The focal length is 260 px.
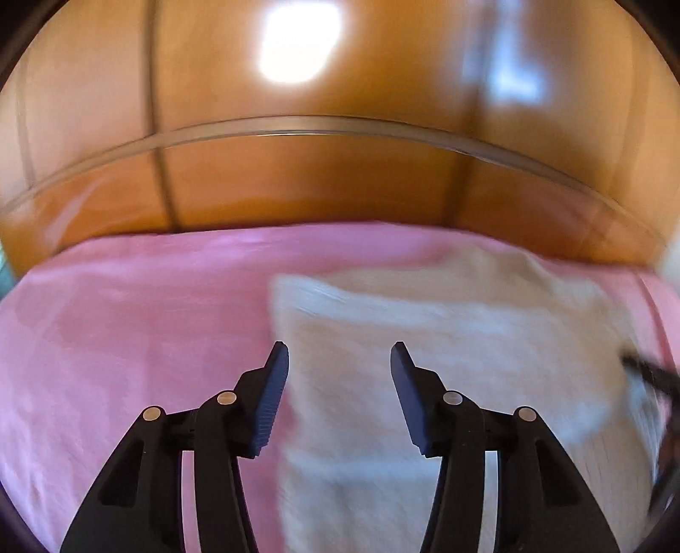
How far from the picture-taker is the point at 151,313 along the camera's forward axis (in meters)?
0.206

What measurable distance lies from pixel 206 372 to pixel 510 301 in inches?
11.15

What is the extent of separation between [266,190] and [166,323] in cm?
19.7

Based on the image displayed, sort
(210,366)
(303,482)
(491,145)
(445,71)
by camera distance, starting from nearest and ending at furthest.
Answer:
(303,482), (210,366), (445,71), (491,145)

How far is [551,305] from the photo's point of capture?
0.719ft

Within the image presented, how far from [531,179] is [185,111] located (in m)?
0.478

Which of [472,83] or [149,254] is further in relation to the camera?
[149,254]

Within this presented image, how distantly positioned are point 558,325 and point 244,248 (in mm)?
356

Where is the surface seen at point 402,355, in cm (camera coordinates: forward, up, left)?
(10.5, -3.1, -2.6)

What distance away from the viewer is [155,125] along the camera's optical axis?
224mm

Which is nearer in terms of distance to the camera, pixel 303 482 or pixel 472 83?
pixel 303 482

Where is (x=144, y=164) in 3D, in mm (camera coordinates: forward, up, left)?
(254, 159, 264)

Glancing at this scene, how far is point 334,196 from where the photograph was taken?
31.8 centimetres

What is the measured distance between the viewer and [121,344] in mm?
176

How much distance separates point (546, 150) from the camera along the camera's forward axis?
0.844 ft

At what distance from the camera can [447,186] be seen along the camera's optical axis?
311 mm

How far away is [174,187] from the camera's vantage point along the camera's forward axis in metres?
0.285

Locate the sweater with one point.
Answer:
(446, 332)
